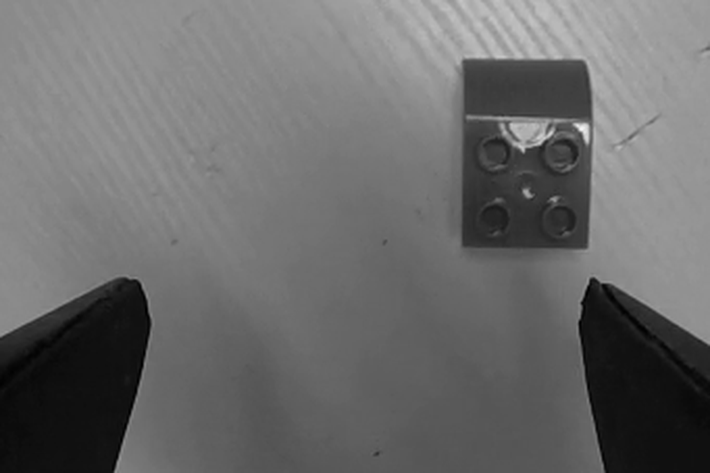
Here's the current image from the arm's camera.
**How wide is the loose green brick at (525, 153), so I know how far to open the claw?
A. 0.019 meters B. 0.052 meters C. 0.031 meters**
C

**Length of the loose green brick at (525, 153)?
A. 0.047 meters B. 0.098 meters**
A

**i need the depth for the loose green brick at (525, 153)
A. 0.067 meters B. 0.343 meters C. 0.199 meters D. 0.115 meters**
C

